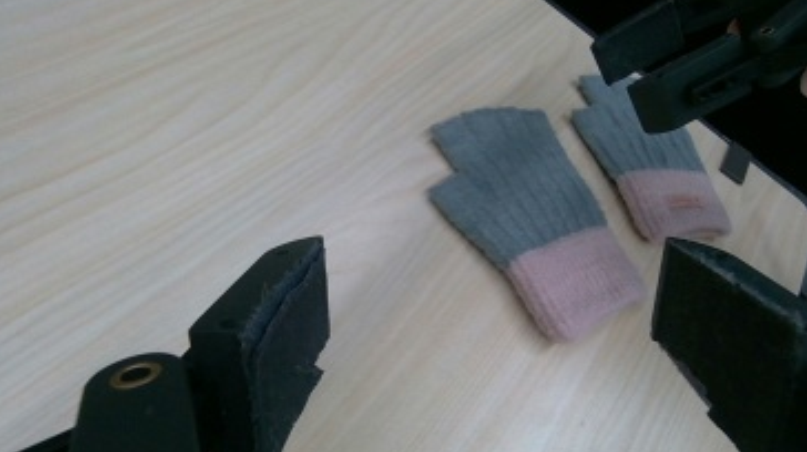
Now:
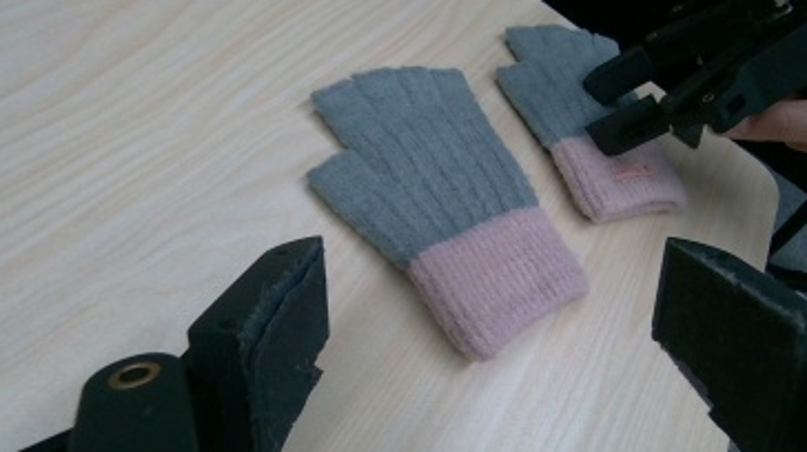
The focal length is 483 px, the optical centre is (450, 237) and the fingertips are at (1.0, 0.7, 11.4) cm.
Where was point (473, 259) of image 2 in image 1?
[557, 264]
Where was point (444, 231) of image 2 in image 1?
[535, 241]
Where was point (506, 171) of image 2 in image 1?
[581, 196]
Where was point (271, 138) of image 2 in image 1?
[400, 160]
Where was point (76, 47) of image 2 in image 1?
[261, 84]
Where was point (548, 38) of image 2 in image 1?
[615, 85]
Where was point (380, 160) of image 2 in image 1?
[484, 182]
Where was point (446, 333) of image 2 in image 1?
[536, 320]
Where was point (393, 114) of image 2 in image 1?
[492, 145]
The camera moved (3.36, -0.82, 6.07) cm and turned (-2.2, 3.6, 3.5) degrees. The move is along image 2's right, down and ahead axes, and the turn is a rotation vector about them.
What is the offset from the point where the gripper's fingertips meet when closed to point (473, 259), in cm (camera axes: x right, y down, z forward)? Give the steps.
Same point in image 1: (557, 264)
Lens distortion: small
Without the rotation = (557, 264) rotated by (2.2, -3.6, -3.5) degrees = (526, 240)
Parallax in x = 526 - 473 = 53 px
Pixels from centre = 526 - 450 = 76 px
Depth = (focal length * move right - pixels from centre * move ahead) / parallax = (483 * 3.36 - 76 * 6.07) / 53 = (1622.88 - 461.32) / 53 = 1161.56 / 53 = 21.9 cm
Right of the camera = (x - centre x) * depth / focal length = (473 - 450) * 21.9 / 483 = 1.0 cm
Down from the camera = (y - centre y) * depth / focal length = (259 - 237) * 21.9 / 483 = 1.0 cm
Offset = (right, down, depth) - fingertips = (1.0, 1.0, 21.9) - (1.0, 0.7, 11.4) = (0.0, 0.3, 10.5) cm
Would the fingertips close on that exact spot? no
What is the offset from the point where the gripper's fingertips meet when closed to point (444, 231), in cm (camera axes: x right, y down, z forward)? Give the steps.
Same point in image 1: (535, 241)
Lens distortion: small
Without the rotation = (535, 241) rotated by (2.2, -3.6, -3.5) degrees = (504, 218)
Parallax in x = 504 - 444 = 60 px
Pixels from centre = 504 - 450 = 54 px
Depth = (focal length * move right - pixels from centre * move ahead) / parallax = (483 * 3.36 - 54 * 6.07) / 60 = (1622.88 - 327.78) / 60 = 1295.1 / 60 = 21.6 cm
Right of the camera = (x - centre x) * depth / focal length = (444 - 450) * 21.6 / 483 = -0.3 cm
Down from the camera = (y - centre y) * depth / focal length = (231 - 237) * 21.6 / 483 = -0.3 cm
Offset = (right, down, depth) - fingertips = (-0.3, -0.3, 21.6) - (1.0, 0.7, 11.4) = (-1.3, -1.0, 10.2) cm
Would the fingertips close on that exact spot? no
